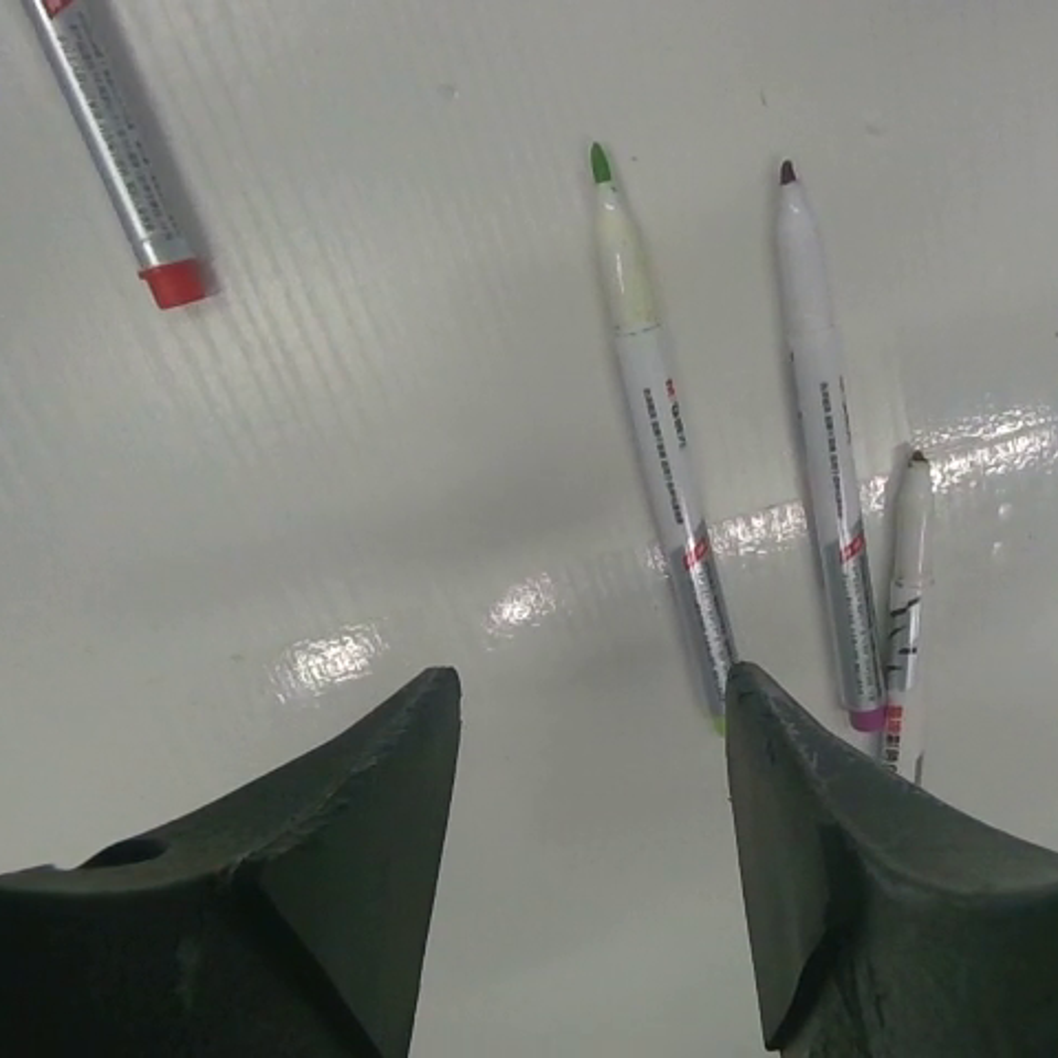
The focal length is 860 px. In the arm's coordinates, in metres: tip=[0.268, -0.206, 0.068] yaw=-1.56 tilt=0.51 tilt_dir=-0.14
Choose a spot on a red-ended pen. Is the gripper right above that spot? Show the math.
Red-ended pen: pixel (71, 42)
Where the gripper would land: (581, 573)
Offset right in the picture ≈ -0.089 m
Offset up in the picture ≈ 0.105 m
Picture right, in the arm's axes = (cos(yaw), sin(yaw)) = (cos(-1.56), sin(-1.56)) = (0.011, -1.000)
Picture up, in the arm's axes = (-sin(yaw), cos(yaw)) = (1.000, 0.011)
Move = offset right × picture right + offset up × picture up = -0.089 × (0.011, -1.000) + 0.105 × (1.000, 0.011) = (0.104, 0.090) m
New position = tip + move = (0.268, -0.206) + (0.104, 0.090) = (0.372, -0.116) m
Length of the move = √(0.104² + 0.090²) = 0.138 m
Lined up (within 0.02 m)? 0.138 ≥ 0.02, so no
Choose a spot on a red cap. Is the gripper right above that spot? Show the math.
Red cap: pixel (175, 285)
Where the gripper would land: (581, 573)
Offset right in the picture ≈ -0.077 m
Offset up in the picture ≈ 0.065 m
Picture right, in the arm's axes = (cos(yaw), sin(yaw)) = (cos(-1.56), sin(-1.56)) = (0.011, -1.000)
Picture up, in the arm's axes = (-sin(yaw), cos(yaw)) = (1.000, 0.011)
Move = offset right × picture right + offset up × picture up = -0.077 × (0.011, -1.000) + 0.065 × (1.000, 0.011) = (0.064, 0.078) m
New position = tip + move = (0.268, -0.206) + (0.064, 0.078) = (0.332, -0.128) m
Length of the move = √(0.064² + 0.078²) = 0.101 m
Lined up (within 0.02 m)? 0.101 ≥ 0.02, so no
